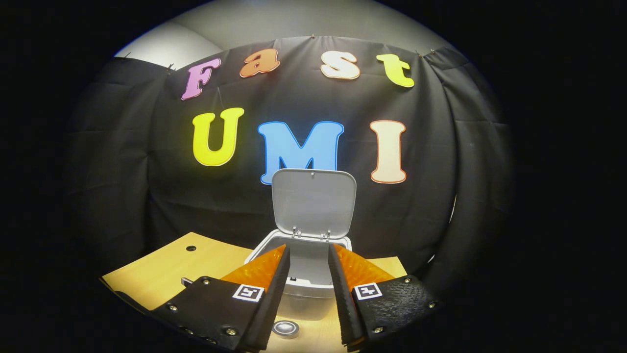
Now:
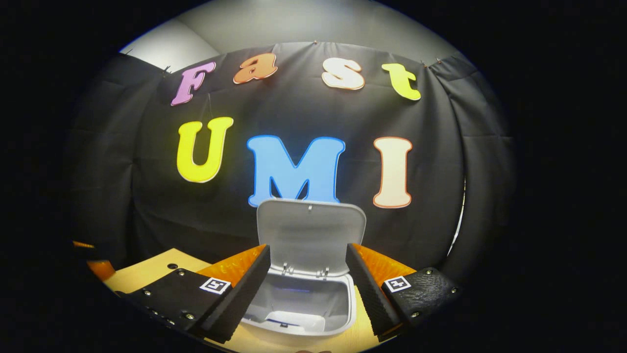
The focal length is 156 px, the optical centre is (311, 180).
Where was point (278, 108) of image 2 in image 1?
[284, 98]
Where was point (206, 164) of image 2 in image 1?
[222, 150]
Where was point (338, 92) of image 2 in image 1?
[336, 82]
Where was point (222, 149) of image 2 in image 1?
[235, 135]
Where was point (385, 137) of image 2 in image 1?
[380, 120]
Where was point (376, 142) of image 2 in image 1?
[372, 125]
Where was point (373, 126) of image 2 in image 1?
[368, 110]
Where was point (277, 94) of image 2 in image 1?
[281, 85]
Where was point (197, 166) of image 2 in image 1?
[213, 152]
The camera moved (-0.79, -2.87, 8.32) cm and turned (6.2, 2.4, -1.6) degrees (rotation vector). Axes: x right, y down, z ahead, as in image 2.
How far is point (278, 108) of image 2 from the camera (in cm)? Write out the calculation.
Match in image 1: (284, 98)
Lens distortion: too large to triangulate
Depth ~ 52.2 cm
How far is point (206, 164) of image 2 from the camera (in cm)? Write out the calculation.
Match in image 1: (222, 150)
Lens distortion: too large to triangulate
Depth ~ 51.7 cm
